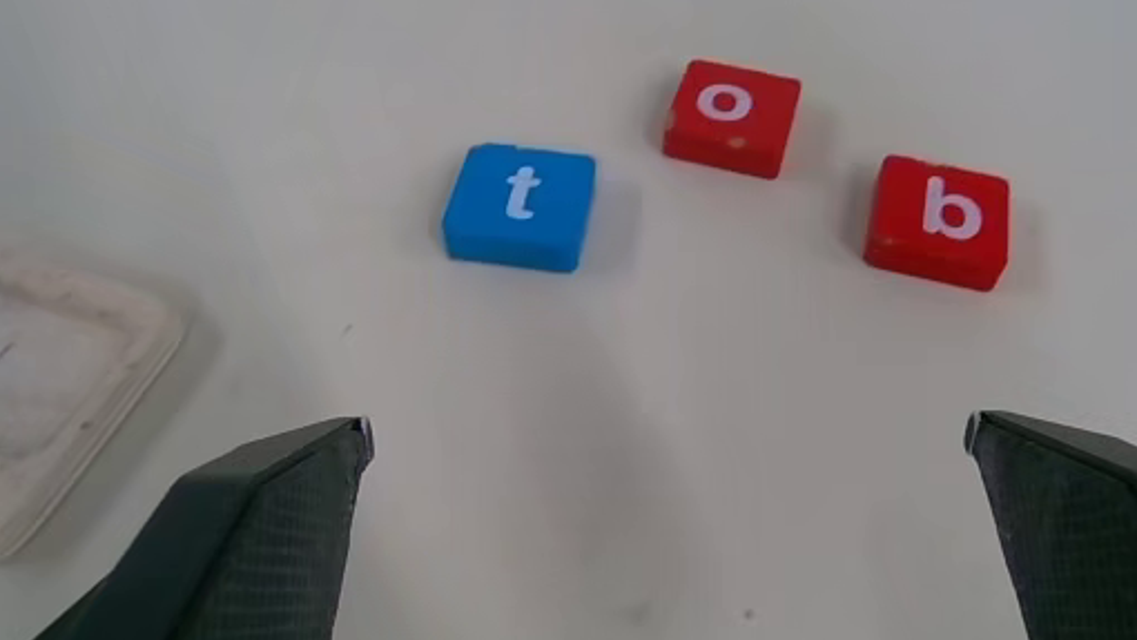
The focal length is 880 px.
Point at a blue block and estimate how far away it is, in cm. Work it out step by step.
Position in the image: (520, 204)
Edge pixels: (450, 197), (587, 215)
Span in the image = √((587 - 450)² + (215 - 197)²) = 138 px
True span ≈ 3.3 cm
Depth = focal length × true span / span in the image = 880 × 3.3 / 138 = 21.0 cm
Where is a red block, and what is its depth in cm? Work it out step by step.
Position in the image: (727, 121)
Edge pixels: (673, 105), (791, 131)
Span in the image = √((791 - 673)² + (131 - 105)²) = 121 px
True span ≈ 3.1 cm
Depth = focal length × true span / span in the image = 880 × 3.1 / 121 = 22.5 cm
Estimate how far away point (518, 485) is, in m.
0.176
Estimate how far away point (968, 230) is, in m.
0.207
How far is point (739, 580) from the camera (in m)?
0.165
